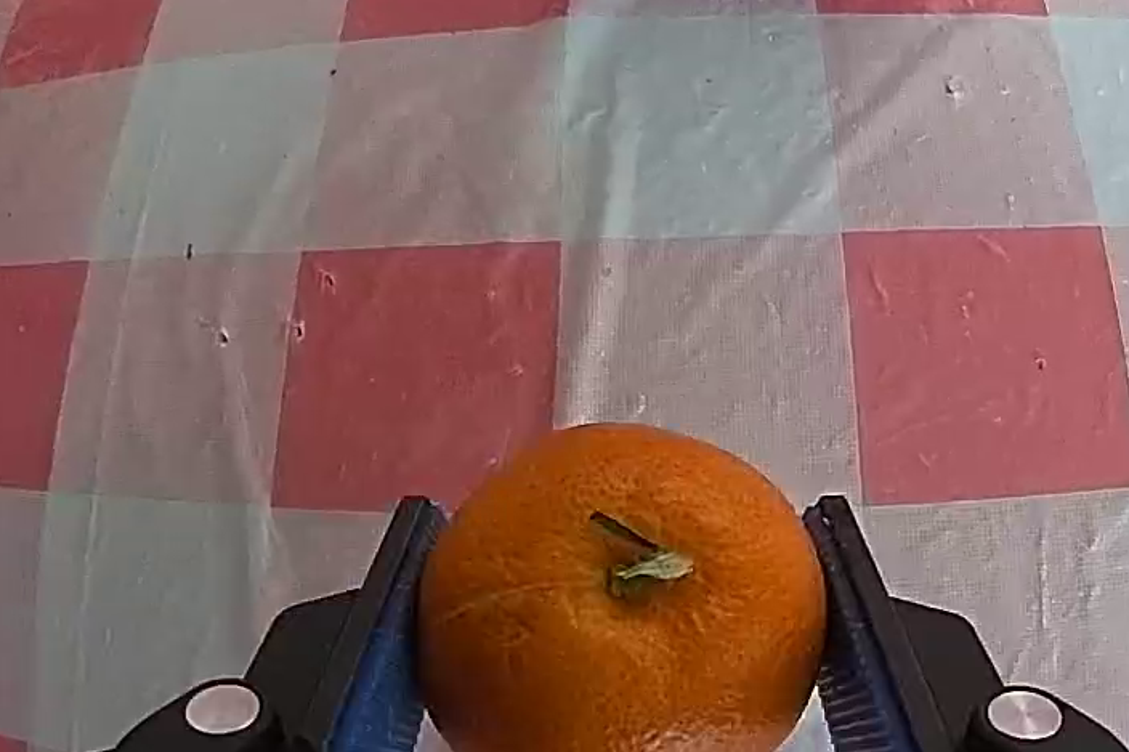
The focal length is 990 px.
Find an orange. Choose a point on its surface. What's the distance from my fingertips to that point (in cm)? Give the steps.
Where the fingertips would meet: pixel (628, 555), depth ~ 12.9 cm
Orange: pixel (619, 610), depth ~ 8.7 cm
Ahead = object depth - fingertip depth = 8.7 - 12.9 = -4.2 cm
Right of the fingertips ~ -0.1 cm
Down from the fingertips ~ -0.7 cm
Total distance = sqrt(ahead**2 + right**2 + down**2) = sqrt((-4.2)**2 + (-0.1)**2 + (-0.7)**2) = 4.3 cm
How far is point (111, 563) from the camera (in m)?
0.18
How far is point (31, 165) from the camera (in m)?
0.22
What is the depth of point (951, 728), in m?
0.07
